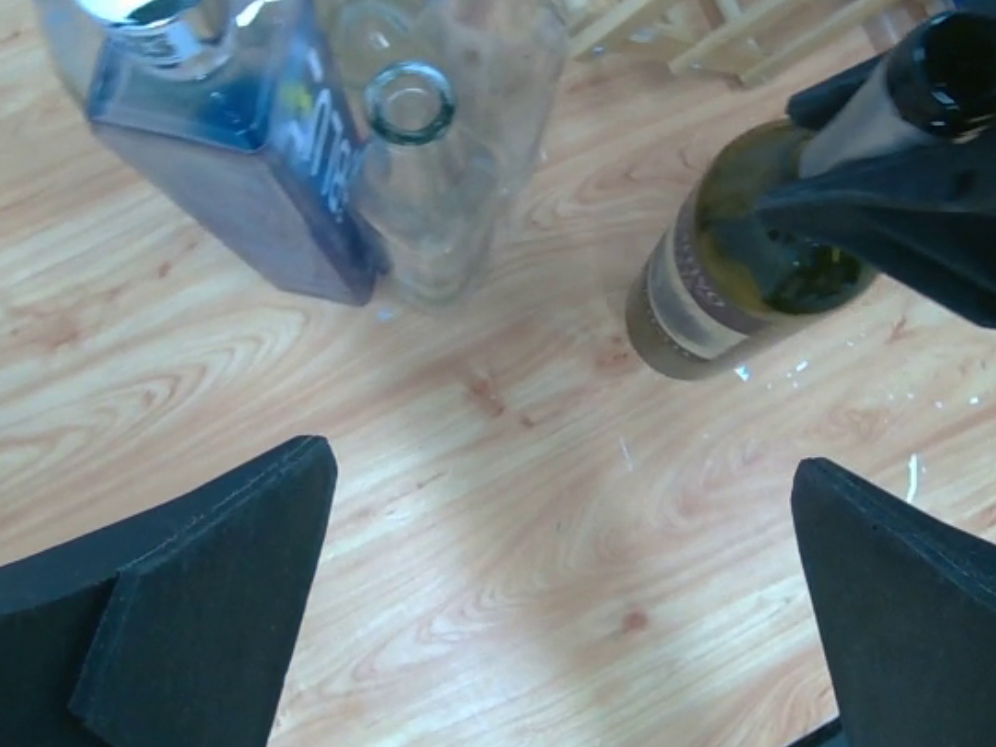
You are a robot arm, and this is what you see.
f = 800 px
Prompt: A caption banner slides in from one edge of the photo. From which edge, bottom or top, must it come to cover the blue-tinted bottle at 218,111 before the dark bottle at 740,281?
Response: top

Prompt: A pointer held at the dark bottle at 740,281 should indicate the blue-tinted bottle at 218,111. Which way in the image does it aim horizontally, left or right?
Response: left

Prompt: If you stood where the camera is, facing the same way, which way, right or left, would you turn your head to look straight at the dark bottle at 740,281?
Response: right

